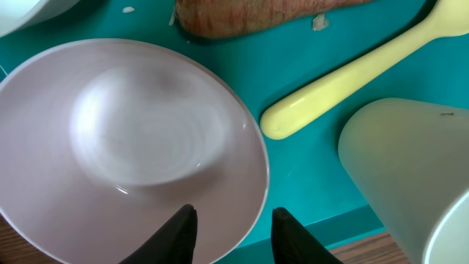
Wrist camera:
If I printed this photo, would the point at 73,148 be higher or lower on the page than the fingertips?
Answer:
Higher.
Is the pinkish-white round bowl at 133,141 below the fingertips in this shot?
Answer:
No.
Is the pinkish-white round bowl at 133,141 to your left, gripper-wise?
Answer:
Yes.
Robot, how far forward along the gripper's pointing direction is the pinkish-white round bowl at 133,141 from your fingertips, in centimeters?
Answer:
About 4.7 cm.
